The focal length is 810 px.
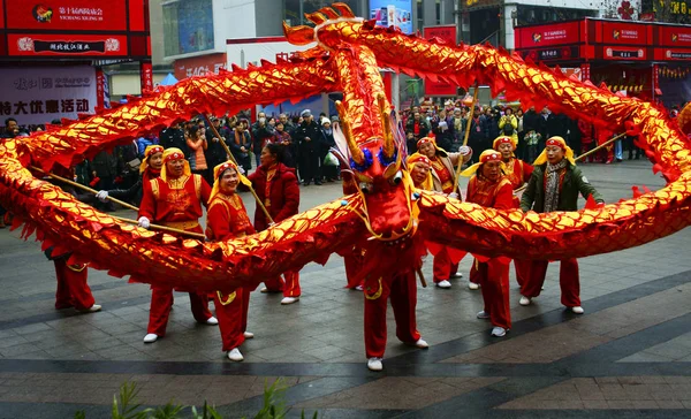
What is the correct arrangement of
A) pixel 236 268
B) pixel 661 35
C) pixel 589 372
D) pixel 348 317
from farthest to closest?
pixel 661 35
pixel 348 317
pixel 589 372
pixel 236 268

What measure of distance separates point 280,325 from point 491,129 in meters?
14.1

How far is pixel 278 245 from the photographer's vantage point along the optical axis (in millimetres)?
4691

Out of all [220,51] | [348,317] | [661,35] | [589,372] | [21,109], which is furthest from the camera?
[220,51]

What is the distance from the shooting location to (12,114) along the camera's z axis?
1520cm

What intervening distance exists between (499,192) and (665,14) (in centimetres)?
2693

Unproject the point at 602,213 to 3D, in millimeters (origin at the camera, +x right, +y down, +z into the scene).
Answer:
(1541, 24, 4879)

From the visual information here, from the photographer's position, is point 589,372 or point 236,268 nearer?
point 236,268

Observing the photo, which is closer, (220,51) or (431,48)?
(431,48)

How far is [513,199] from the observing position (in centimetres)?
745

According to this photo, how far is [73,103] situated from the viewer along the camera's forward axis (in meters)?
15.8

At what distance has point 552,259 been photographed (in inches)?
197

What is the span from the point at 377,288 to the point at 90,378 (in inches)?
88.2

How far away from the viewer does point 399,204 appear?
4.90 m

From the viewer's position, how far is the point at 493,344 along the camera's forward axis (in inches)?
261

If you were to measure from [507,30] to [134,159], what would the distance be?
25005mm

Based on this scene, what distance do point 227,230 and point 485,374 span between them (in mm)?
2345

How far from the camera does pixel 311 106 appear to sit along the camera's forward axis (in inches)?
1024

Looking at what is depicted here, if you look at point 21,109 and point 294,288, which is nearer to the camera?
point 294,288

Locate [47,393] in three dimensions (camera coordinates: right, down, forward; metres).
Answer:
(-2.11, 1.30, 5.77)

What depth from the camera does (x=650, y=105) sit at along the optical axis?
5828mm

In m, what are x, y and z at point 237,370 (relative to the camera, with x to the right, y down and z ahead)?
(-0.81, 1.22, 6.16)

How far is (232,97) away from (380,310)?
2.16 metres
